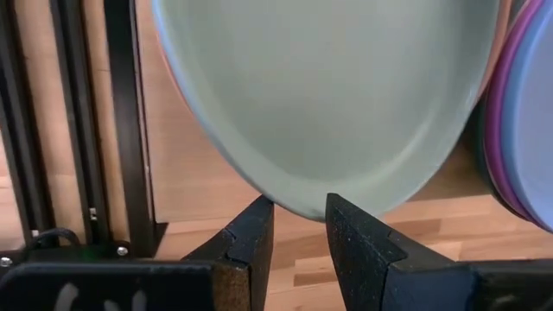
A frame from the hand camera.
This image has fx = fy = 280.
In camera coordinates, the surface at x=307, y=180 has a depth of 12.7 centimetres.
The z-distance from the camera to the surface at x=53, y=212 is 29.4 centimetres.
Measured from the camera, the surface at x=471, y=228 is 44.3 centimetres away.
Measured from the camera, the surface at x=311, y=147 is 13.0 centimetres away.
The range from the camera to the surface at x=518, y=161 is 16.0 centimetres.
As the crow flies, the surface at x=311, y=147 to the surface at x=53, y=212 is 30.9 centimetres.
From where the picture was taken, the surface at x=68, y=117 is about 27.2 centimetres away.
